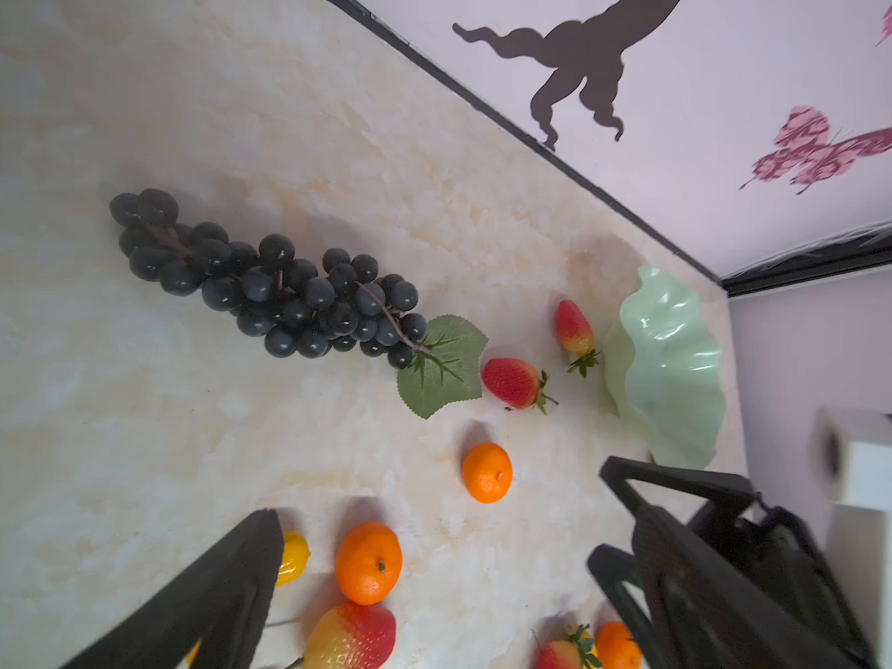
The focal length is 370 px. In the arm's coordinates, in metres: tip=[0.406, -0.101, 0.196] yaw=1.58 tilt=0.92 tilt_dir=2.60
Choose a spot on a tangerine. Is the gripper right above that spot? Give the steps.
Tangerine: pixel (368, 553)
Going straight down, the gripper lands at: (288, 472)
Error right in the picture: about 0.047 m
Error up in the picture: about -0.044 m
Picture right, in the arm's axes = (cos(yaw), sin(yaw)) = (cos(1.58), sin(1.58)) = (-0.009, 1.000)
Picture up, in the arm's axes = (-sin(yaw), cos(yaw)) = (-1.000, -0.009)
Move = error right * picture right + error up * picture up = 0.047 * (-0.009, 1.000) + (-0.044) * (-1.000, -0.009) = (0.044, 0.047) m
New position = tip + move = (0.406, -0.101) + (0.044, 0.047) = (0.450, -0.054) m
Distance to move = sqrt(0.044^2 + 0.047^2) = 0.064 m
Lined up (within 0.02 m)? 0.064 >= 0.02, so no
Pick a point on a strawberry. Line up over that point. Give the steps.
Strawberry: pixel (513, 382)
Going straight down, the gripper lands at: (288, 472)
Error right in the picture: about 0.176 m
Error up in the picture: about 0.064 m
Picture right, in the arm's axes = (cos(yaw), sin(yaw)) = (cos(1.58), sin(1.58)) = (-0.009, 1.000)
Picture up, in the arm's axes = (-sin(yaw), cos(yaw)) = (-1.000, -0.009)
Move = error right * picture right + error up * picture up = 0.176 * (-0.009, 1.000) + 0.064 * (-1.000, -0.009) = (-0.066, 0.175) m
New position = tip + move = (0.406, -0.101) + (-0.066, 0.175) = (0.340, 0.074) m
Distance to move = sqrt((-0.066)^2 + 0.175^2) = 0.187 m
Lined up to begin with (within 0.02 m)? 0.187 >= 0.02, so no
